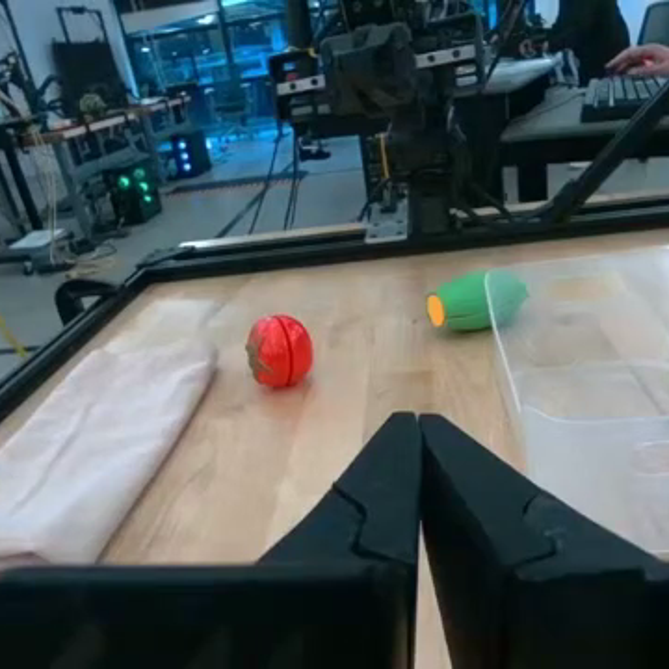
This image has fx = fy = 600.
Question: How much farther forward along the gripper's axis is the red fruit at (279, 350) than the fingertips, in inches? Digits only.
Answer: 12.5

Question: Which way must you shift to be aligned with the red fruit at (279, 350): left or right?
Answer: left

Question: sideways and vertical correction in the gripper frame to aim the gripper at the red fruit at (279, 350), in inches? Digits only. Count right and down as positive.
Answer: [-3.0, 4.0]

